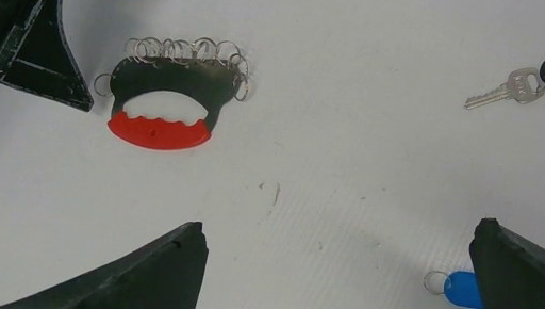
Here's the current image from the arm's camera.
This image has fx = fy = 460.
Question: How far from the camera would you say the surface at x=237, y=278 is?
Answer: 35.9 cm

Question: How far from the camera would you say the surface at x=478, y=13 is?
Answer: 32.5 cm

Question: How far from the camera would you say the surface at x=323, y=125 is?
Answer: 36.1 cm

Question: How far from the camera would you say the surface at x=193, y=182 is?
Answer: 40.7 cm

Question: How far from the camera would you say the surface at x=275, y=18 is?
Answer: 41.5 cm

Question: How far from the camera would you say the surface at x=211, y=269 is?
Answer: 37.3 cm

